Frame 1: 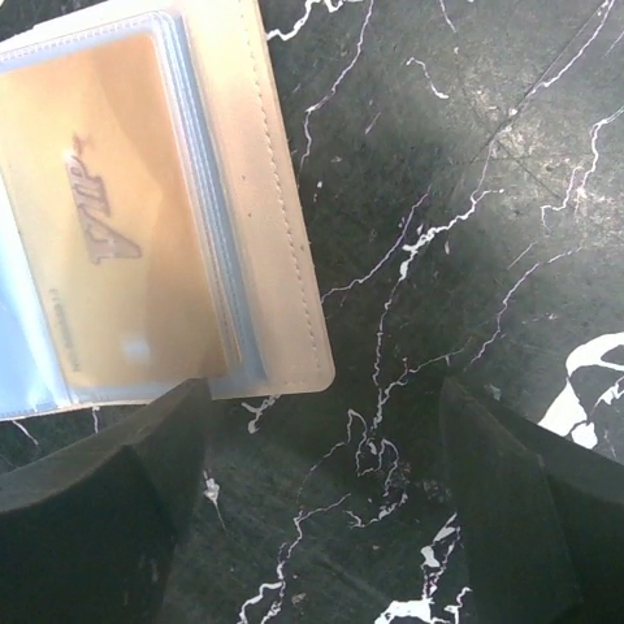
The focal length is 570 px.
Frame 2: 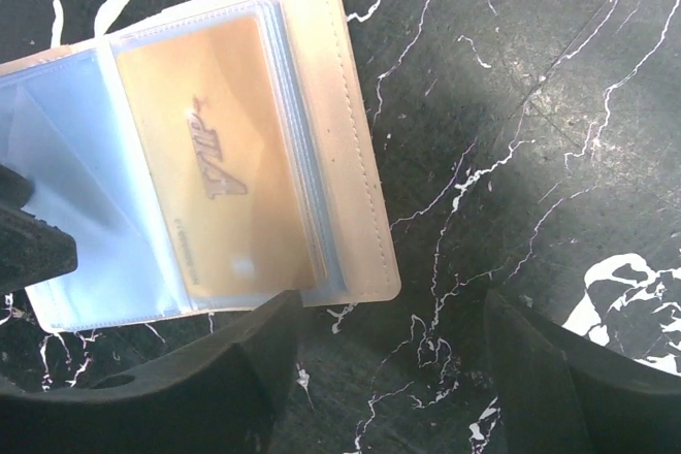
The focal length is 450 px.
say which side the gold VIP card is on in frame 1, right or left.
left
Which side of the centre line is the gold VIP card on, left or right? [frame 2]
left
